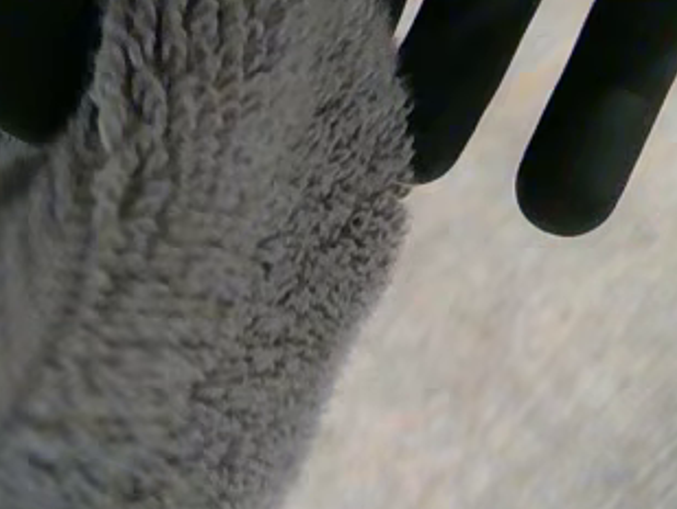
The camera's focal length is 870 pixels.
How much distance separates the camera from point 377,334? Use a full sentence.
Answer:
The z-distance from the camera to point 377,334 is 77.5 cm.
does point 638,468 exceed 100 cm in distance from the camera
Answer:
no
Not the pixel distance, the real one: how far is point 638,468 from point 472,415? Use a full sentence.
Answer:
The vector from point 638,468 to point 472,415 has a length of 13.2 cm.
